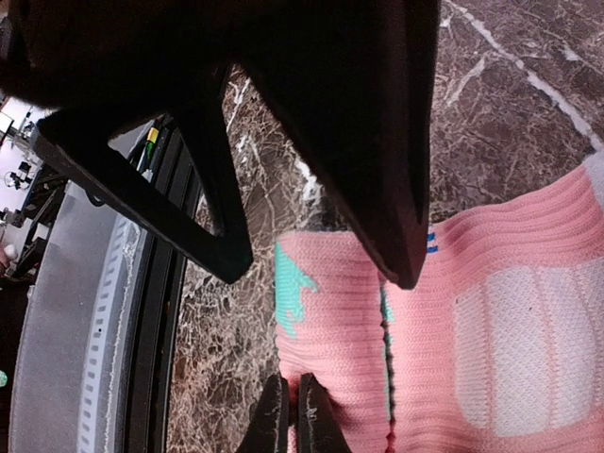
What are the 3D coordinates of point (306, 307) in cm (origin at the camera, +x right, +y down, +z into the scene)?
(0.3, 2.1, 8.3)

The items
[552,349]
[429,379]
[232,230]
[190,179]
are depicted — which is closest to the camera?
[552,349]

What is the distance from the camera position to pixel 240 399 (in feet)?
0.395

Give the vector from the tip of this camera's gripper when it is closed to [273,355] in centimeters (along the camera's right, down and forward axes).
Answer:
(-0.8, -0.2, 2.7)

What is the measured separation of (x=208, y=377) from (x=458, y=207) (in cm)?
12.7

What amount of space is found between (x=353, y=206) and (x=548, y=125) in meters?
0.099

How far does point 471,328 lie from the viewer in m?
0.072

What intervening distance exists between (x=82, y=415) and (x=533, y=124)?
0.328 m

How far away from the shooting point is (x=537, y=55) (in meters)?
0.099

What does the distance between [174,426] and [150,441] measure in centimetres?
2.9

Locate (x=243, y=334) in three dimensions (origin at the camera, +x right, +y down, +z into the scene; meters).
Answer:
(-0.021, 0.046, 0.134)

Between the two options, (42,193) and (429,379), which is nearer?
(429,379)

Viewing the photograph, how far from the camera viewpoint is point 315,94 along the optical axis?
0.116 ft

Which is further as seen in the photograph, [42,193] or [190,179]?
[42,193]

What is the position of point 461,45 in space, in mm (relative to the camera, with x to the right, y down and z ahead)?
(82, -88, 126)

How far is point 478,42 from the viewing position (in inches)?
4.76

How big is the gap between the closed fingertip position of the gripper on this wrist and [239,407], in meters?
0.041

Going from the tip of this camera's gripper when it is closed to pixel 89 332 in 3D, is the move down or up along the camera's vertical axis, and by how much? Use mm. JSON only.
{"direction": "down", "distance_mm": 37}

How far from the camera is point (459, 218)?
86 millimetres

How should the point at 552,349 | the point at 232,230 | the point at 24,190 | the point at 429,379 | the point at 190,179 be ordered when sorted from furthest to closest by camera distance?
the point at 24,190
the point at 190,179
the point at 232,230
the point at 429,379
the point at 552,349

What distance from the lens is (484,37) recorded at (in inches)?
4.71

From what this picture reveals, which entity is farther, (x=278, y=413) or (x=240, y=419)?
(x=240, y=419)

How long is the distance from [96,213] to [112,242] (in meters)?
0.106

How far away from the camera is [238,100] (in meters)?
0.230

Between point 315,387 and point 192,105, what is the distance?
92mm

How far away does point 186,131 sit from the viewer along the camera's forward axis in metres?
0.100

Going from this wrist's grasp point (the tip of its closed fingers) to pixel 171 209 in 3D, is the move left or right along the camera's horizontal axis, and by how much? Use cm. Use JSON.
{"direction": "left", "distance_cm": 3.4}
